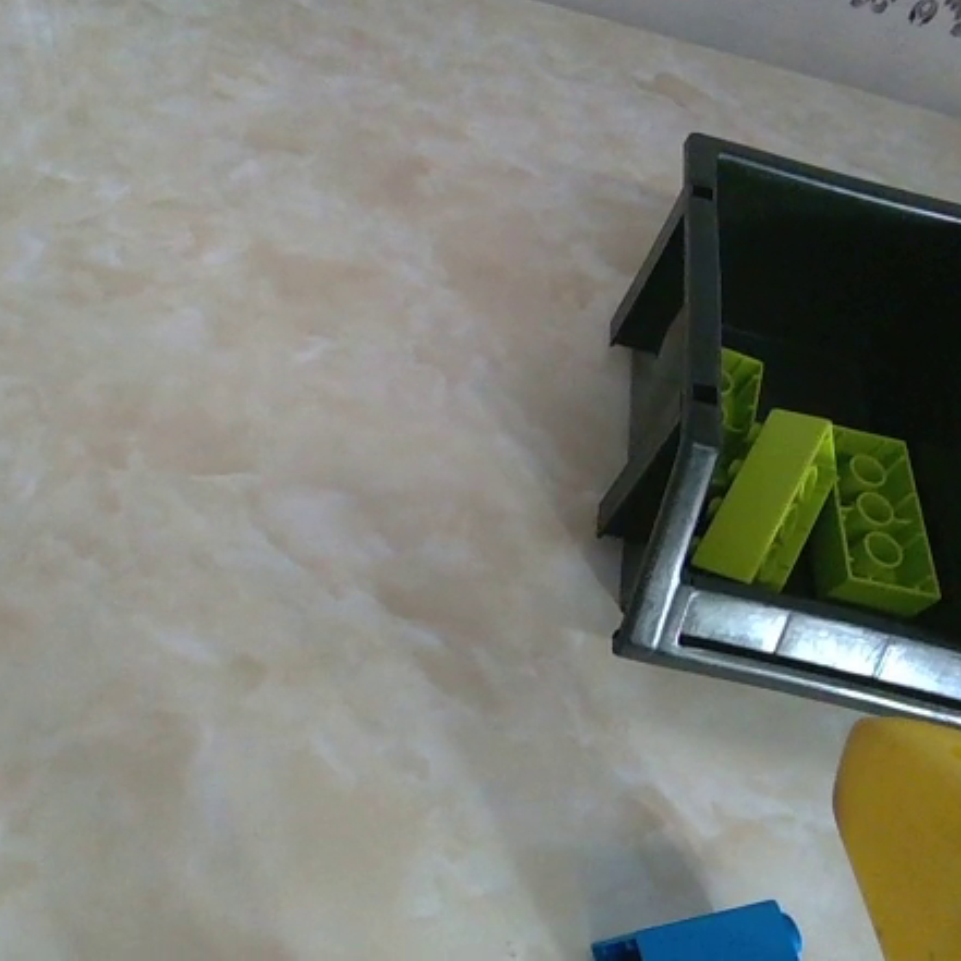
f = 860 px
Suppose someone nudged the lime green lego at pixel x=759, y=526 farther from the gripper. In the camera's view, would it shift right or left?
Answer:
Right.
If the photo were flipped horizontally, which side would the lime green lego at pixel x=759, y=526 be on, right or left?
Answer:
Left.
If y grows downward from the top of the photo, does the blue lego at pixel x=746, y=922 have a smaller y than the lime green lego at pixel x=759, y=526?
Answer:
No.
